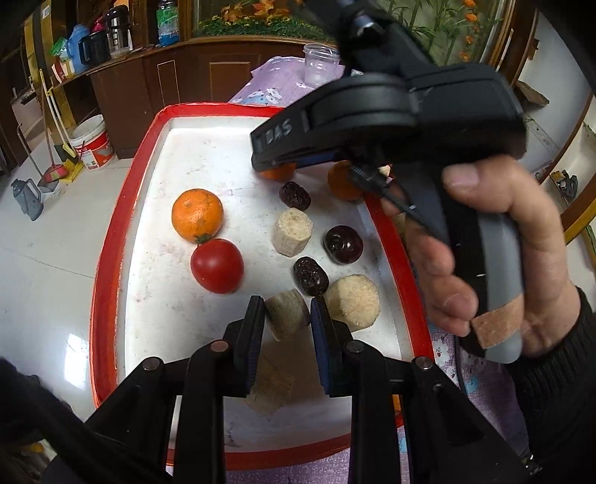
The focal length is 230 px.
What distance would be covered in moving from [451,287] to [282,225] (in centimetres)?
10.5

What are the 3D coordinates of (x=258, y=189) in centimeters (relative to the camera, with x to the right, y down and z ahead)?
(-2.4, -4.7, 19.2)

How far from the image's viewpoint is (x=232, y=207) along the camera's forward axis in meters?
0.18

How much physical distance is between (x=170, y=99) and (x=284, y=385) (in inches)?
57.67

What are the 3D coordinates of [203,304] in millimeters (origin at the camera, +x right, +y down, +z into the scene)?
(-53, 39, 136)

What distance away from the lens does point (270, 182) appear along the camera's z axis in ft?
0.65

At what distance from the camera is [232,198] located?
0.18 meters

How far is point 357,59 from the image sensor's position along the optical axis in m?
0.07

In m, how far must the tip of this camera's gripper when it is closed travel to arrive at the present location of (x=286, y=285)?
0.03

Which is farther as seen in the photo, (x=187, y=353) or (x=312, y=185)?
(x=312, y=185)

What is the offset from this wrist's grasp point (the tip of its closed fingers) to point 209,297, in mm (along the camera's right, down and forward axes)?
(-50, 0, 9)

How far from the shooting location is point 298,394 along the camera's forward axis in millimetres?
118

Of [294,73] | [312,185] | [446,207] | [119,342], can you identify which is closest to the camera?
[446,207]

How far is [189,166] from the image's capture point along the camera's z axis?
19.3cm

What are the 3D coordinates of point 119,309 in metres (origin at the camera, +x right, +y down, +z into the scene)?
(-0.108, 0.042, 0.115)

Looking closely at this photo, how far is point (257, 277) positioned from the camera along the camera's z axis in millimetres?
153

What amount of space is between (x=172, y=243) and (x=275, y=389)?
120 millimetres

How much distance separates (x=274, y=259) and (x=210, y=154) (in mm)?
126

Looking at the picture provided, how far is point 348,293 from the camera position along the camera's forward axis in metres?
0.13

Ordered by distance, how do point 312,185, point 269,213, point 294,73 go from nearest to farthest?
point 269,213 → point 312,185 → point 294,73

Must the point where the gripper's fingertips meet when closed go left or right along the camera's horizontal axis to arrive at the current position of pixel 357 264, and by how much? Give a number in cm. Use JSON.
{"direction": "right", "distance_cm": 5.6}

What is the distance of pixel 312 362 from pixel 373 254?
10.1 centimetres

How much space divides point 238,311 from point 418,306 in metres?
0.12

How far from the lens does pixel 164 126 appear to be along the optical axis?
0.20 metres

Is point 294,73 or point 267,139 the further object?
point 294,73

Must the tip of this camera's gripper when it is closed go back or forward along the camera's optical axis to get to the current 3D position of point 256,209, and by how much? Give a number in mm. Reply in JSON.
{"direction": "forward", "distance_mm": 51}

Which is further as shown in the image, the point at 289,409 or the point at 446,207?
the point at 289,409
